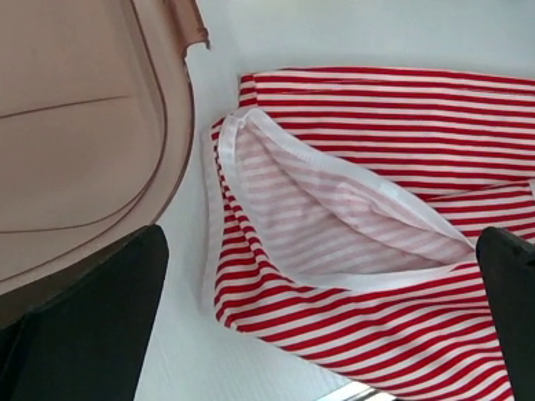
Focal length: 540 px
The basin @ (15,47) is located 14.2 in from the end effector's fingertips.
